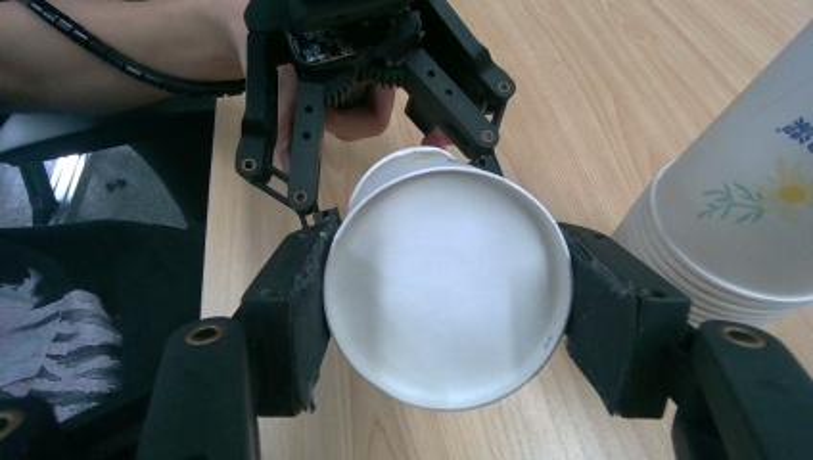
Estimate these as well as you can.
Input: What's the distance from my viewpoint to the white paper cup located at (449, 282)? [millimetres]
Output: 89
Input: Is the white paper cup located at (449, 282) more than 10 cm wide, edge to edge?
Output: No.
